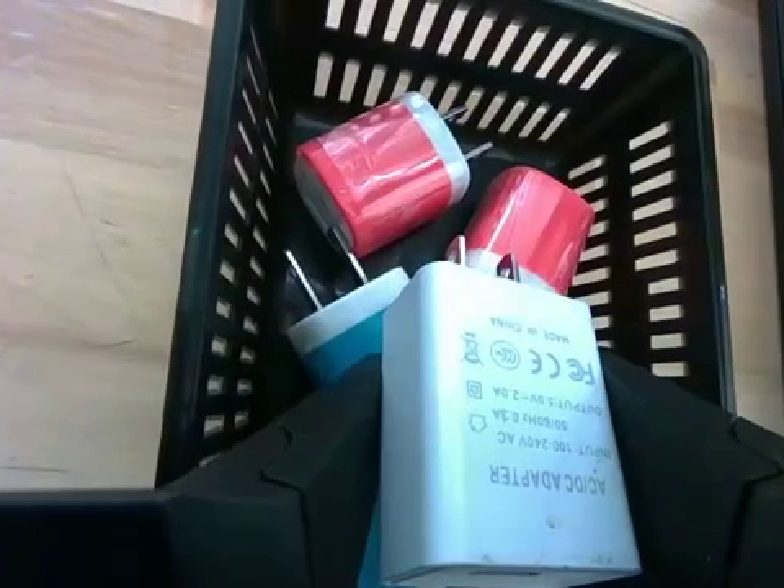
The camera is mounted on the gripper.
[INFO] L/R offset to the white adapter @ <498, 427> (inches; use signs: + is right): -0.1
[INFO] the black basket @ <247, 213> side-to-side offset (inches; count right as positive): -2.1
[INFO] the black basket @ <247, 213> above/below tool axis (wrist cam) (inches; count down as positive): -1.3
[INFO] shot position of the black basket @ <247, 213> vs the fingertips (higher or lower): higher
